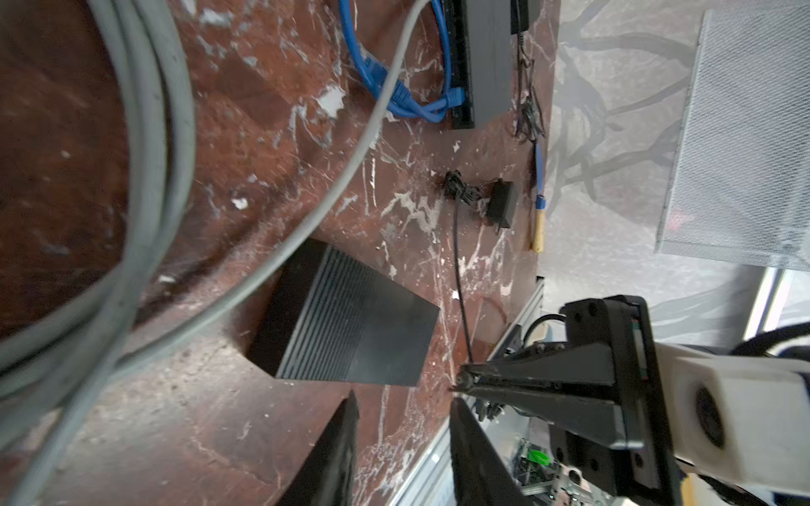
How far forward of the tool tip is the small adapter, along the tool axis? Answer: 29.6 centimeters
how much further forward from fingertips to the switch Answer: 7.2 centimeters
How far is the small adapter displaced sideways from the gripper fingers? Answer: right 13.0 centimeters
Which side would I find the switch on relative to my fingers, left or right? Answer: left
